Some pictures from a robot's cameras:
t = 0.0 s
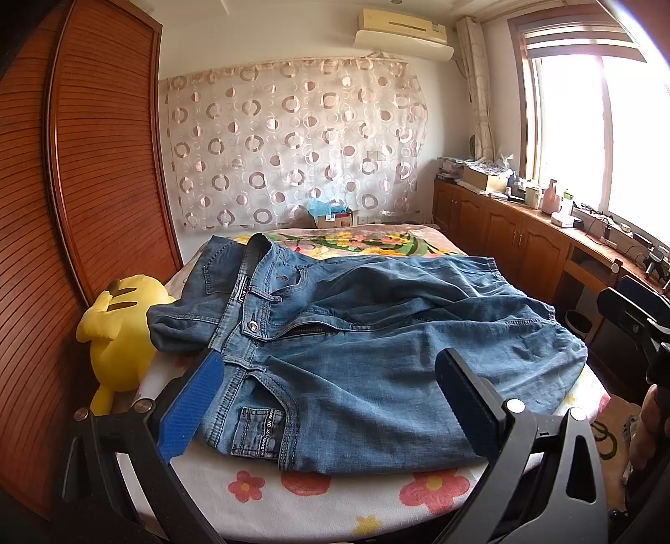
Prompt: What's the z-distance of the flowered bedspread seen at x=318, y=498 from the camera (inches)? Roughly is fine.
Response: Approx. 7in

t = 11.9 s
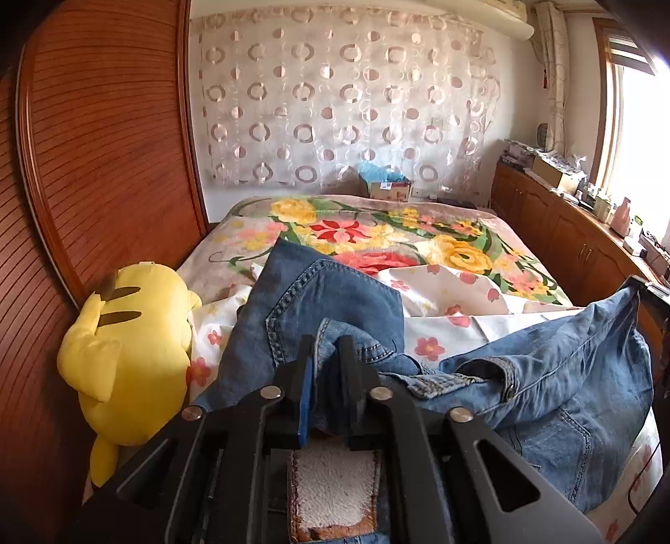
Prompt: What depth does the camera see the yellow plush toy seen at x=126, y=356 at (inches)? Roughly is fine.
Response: Approx. 11in

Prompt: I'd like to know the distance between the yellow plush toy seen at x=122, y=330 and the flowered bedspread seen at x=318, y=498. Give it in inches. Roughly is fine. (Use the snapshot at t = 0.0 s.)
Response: Approx. 21in

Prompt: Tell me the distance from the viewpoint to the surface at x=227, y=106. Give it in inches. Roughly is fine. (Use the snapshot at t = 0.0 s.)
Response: Approx. 62in

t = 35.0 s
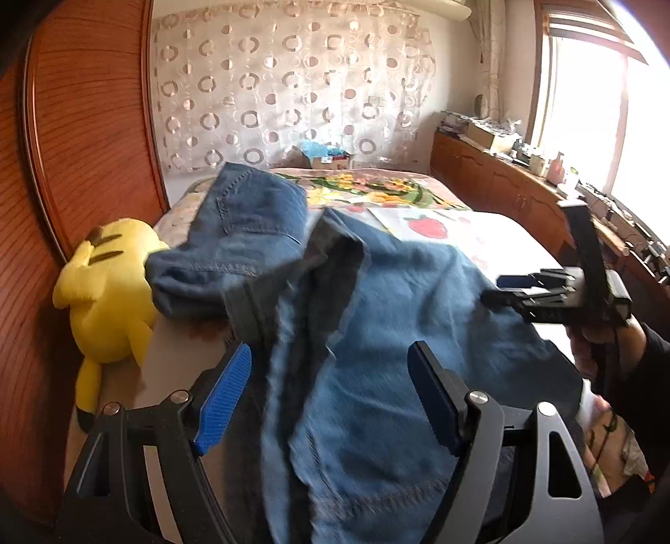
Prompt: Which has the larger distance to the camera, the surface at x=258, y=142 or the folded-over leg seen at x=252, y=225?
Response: The surface at x=258, y=142

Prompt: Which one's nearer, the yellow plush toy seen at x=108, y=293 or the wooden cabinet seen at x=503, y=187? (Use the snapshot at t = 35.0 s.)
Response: The yellow plush toy

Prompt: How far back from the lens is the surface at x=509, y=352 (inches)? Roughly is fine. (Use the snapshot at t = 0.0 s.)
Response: Approx. 12in

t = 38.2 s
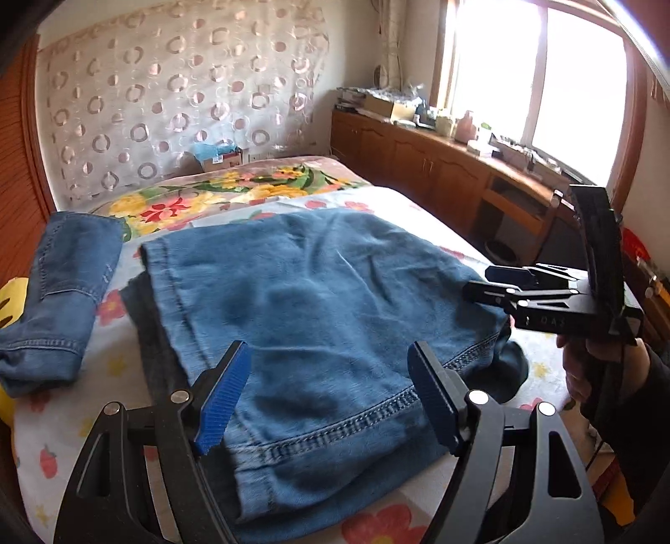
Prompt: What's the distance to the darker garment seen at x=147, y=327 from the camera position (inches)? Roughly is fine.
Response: Approx. 8in

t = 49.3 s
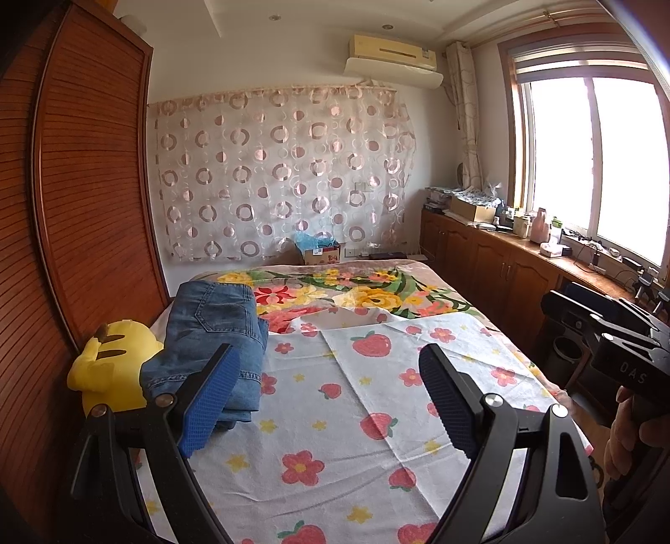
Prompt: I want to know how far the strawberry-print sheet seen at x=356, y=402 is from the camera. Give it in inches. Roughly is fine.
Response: Approx. 14in

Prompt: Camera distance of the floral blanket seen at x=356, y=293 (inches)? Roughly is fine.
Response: Approx. 49in

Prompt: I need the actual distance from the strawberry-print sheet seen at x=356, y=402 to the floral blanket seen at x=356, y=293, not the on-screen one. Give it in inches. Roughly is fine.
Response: Approx. 35in

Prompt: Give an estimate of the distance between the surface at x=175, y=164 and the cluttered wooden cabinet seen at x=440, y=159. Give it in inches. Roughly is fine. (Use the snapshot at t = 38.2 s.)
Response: Approx. 70in

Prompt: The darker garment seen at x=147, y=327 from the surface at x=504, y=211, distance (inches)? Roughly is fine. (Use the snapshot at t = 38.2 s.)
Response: Approx. 53in

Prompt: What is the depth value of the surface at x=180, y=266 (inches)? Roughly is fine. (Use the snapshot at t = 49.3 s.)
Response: Approx. 78in

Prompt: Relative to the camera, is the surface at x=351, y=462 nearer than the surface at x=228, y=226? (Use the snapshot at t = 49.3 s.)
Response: Yes

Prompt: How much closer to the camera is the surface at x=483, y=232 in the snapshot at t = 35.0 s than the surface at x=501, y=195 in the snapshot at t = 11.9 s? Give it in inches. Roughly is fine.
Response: 48in

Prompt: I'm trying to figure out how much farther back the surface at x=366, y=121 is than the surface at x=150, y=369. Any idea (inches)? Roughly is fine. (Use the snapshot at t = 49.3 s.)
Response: Approx. 61in

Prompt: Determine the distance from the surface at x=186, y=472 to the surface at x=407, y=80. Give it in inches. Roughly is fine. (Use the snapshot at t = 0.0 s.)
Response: Approx. 99in

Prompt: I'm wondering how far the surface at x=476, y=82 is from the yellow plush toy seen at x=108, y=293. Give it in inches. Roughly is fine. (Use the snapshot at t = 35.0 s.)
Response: Approx. 110in

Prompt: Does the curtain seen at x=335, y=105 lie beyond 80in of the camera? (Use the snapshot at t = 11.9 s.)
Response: No

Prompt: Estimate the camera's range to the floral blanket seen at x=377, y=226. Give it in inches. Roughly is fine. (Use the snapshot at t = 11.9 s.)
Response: Approx. 41in

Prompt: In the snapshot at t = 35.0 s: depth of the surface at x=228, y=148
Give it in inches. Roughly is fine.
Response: Approx. 66in

